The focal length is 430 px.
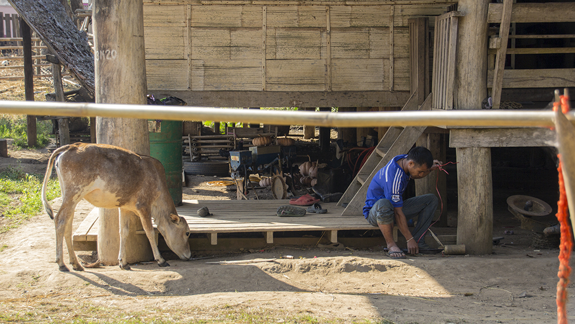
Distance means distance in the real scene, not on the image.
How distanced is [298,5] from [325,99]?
5.80 feet

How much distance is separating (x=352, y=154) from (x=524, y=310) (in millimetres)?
5209

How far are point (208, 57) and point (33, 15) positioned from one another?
554 centimetres

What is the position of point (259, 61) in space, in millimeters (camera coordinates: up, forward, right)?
(1860, 7957, -526)

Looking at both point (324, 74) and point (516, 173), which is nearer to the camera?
point (324, 74)

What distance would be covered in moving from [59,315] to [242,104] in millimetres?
4935

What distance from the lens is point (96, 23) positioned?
17.3 ft

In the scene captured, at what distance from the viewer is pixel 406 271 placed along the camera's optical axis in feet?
17.4

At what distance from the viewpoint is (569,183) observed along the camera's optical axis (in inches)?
84.3

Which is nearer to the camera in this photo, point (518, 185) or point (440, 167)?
point (440, 167)

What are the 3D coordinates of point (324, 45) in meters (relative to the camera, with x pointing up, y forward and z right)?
(2.17, 7.99, 0.69)

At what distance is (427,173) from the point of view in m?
5.54

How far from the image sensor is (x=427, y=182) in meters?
7.40

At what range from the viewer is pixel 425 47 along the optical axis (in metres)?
7.52

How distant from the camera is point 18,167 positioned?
438 inches

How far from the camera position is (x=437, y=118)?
2.25 metres

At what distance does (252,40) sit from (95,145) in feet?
12.8

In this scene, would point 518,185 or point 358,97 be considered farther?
point 518,185

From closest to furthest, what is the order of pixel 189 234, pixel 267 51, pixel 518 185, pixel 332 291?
pixel 332 291, pixel 189 234, pixel 267 51, pixel 518 185

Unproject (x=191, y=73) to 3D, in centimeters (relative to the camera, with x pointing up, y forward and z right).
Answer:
(162, 791, -178)

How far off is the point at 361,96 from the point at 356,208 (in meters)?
2.40

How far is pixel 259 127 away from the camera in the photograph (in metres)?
15.5

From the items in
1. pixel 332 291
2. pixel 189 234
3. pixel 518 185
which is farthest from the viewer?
pixel 518 185
